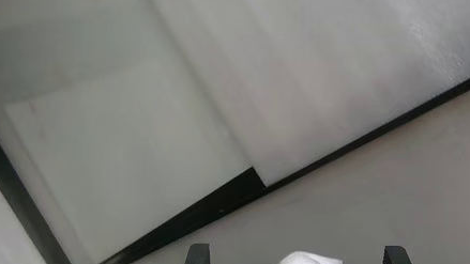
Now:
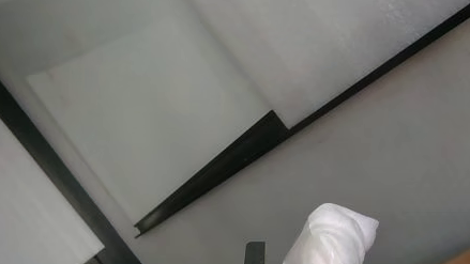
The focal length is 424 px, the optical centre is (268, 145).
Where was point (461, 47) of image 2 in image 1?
[427, 131]
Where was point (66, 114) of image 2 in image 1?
[42, 147]
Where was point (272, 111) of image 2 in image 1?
[252, 168]
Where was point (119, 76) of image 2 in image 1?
[104, 117]
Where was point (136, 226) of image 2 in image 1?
out of view
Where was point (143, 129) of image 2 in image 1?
[121, 171]
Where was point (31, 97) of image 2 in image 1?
[7, 126]
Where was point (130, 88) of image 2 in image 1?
[113, 130]
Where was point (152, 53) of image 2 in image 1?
[141, 101]
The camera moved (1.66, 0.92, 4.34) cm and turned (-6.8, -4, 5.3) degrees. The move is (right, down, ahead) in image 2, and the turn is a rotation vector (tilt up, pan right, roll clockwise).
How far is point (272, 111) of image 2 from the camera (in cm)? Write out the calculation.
In image 1: (252, 168)
Lens distortion: small
Without the rotation = (252, 168) rotated by (6.8, 4, -5.3) degrees = (281, 118)
Shift in x = 281 - 272 = 9 px, too small to triangulate
Depth by eye: about 72.0 cm
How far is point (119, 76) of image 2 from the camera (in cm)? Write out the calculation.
In image 1: (104, 117)
Lens distortion: small
Without the rotation = (104, 117) rotated by (6.8, 4, -5.3) degrees = (131, 81)
Shift in x = 131 - 119 = 12 px
Pixels from centre = 131 - 268 = -137 px
Depth = (focal length * move right - pixels from centre * move ahead) / shift = (424 * 1.66 - (-137) * 4.34) / 12 = (703.84 - (-594.58)) / 12 = 1298.42 / 12 = 108.2 cm
